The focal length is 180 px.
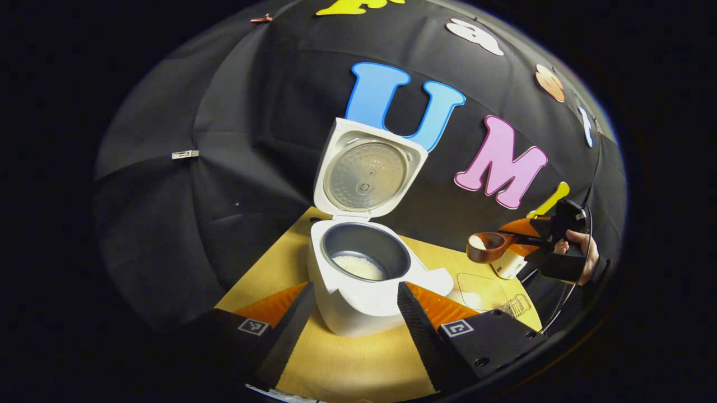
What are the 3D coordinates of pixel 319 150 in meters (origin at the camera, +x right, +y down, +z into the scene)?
(-0.123, -0.201, 0.535)

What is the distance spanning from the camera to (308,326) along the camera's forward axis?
0.279 meters

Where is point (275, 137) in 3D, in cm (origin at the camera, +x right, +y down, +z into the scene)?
(-27.5, -26.2, 51.8)

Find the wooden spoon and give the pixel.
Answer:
(488, 246)

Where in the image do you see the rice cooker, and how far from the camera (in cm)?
(358, 291), 21.4 cm

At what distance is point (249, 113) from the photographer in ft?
1.480

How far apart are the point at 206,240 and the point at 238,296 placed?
411 mm

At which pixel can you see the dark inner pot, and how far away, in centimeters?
(364, 254), 48.8 centimeters

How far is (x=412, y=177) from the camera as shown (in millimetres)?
436

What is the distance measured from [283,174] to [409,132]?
46.6 centimetres

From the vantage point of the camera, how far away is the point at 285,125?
48.9 cm

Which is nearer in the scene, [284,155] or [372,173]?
[372,173]

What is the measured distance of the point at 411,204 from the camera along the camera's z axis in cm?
62.4

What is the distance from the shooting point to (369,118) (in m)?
0.448

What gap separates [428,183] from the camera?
55.7cm

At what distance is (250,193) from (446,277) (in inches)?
27.37

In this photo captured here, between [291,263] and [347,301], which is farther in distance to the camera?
[291,263]

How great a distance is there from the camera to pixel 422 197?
59.8 centimetres

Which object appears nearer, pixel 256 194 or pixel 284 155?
pixel 284 155

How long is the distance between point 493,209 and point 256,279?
833mm
